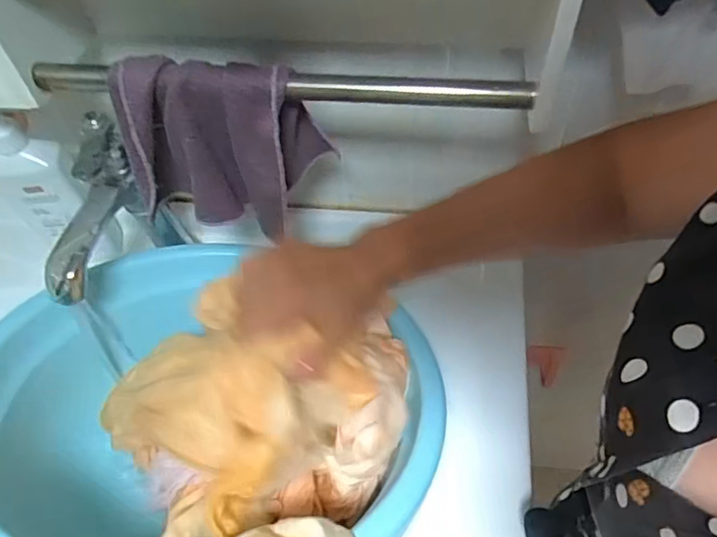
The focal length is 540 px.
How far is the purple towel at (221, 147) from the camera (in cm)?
46.2
